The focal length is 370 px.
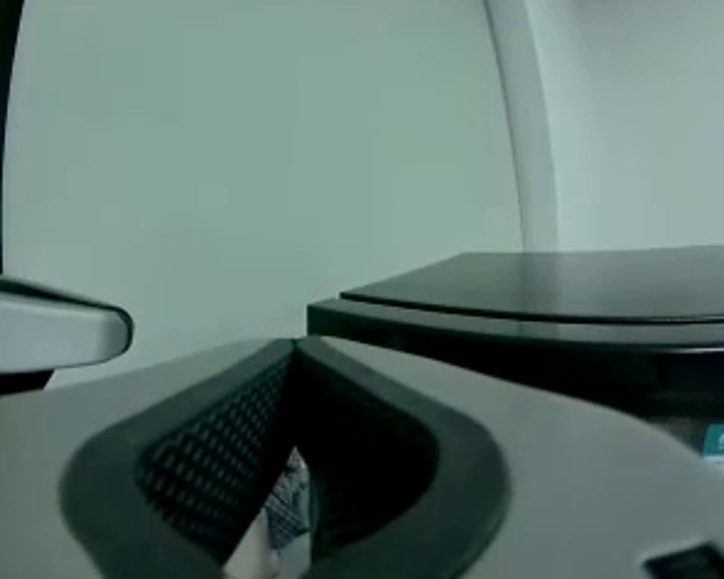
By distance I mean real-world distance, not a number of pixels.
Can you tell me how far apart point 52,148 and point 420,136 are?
1.068 metres

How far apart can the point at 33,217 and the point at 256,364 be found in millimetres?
796

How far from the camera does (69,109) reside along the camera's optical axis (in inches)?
21.87

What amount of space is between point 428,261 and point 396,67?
65.5cm

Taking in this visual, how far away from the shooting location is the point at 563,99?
4.783ft

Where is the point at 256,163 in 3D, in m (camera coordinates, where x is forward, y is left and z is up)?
(0.835, 0.255, 0.298)

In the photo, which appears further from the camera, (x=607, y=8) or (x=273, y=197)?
(x=607, y=8)

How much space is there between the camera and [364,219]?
1067mm

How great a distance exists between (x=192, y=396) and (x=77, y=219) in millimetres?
783

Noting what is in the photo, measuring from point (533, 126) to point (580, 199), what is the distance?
1.445 ft

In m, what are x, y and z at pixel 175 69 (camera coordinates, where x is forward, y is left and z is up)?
(0.662, 0.423, 0.478)

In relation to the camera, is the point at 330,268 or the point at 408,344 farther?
the point at 330,268

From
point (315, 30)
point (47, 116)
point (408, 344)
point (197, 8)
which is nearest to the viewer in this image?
point (408, 344)

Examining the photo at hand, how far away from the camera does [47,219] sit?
591 millimetres

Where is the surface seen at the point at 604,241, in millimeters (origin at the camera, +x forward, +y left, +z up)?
(1883, -1307, 177)

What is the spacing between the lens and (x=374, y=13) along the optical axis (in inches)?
38.29

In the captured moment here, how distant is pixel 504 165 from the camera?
147.6 cm

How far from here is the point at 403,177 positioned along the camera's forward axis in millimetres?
1140

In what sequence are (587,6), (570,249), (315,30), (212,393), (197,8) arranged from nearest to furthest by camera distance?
(212,393) → (197,8) → (315,30) → (570,249) → (587,6)

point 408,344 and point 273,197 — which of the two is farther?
point 273,197

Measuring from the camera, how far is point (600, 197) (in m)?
1.803

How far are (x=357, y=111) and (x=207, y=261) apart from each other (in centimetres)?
60.1

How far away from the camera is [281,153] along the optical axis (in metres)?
0.868
